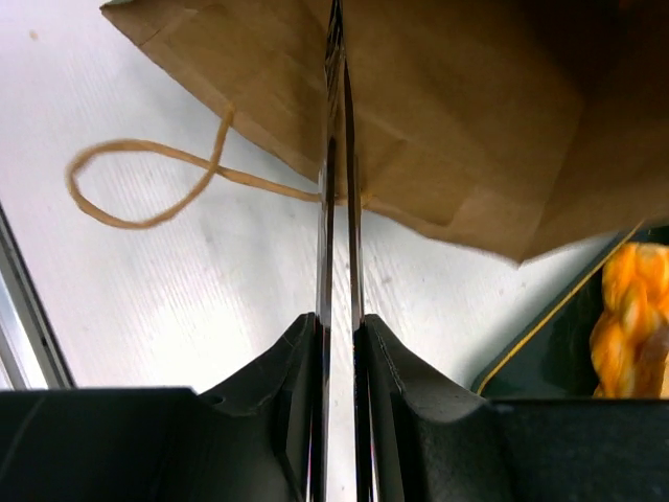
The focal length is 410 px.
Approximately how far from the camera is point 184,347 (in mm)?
263

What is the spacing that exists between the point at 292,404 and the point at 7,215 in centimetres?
25.5

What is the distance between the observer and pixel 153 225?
257 mm

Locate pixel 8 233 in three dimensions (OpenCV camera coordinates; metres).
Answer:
(-0.200, -0.014, 0.243)

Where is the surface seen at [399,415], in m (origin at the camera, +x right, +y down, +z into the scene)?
(0.010, 0.029, 0.074)

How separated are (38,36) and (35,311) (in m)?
0.165

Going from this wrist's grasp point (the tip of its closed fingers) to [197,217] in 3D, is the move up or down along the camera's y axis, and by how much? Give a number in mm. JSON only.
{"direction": "up", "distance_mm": 44}

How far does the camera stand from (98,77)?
24.9 cm

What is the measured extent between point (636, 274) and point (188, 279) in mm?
314

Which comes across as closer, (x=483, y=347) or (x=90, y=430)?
(x=90, y=430)

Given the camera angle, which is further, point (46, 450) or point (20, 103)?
point (20, 103)

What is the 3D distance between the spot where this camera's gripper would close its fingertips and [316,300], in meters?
0.125

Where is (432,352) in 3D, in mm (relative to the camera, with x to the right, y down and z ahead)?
(64, 68, 293)

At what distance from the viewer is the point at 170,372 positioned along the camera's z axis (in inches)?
10.32

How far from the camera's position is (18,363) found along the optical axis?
0.798 ft

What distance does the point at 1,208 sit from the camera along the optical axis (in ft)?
0.796

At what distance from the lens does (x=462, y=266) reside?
0.966ft

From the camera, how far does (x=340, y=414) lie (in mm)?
282

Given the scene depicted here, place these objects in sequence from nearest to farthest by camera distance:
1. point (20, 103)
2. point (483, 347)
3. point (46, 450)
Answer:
point (46, 450), point (20, 103), point (483, 347)

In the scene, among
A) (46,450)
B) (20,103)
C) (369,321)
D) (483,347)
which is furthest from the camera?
(483,347)

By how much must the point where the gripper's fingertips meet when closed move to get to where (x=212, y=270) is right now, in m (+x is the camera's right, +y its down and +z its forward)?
(-0.082, -0.010, 0.115)

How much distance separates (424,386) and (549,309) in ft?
0.824

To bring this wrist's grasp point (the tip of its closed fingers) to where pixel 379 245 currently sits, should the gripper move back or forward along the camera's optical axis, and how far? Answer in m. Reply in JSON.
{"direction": "forward", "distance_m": 0.134}

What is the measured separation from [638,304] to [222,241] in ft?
0.955

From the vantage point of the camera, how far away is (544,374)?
30.6 centimetres

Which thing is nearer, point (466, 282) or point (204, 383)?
point (204, 383)

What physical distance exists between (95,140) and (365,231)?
0.585 ft
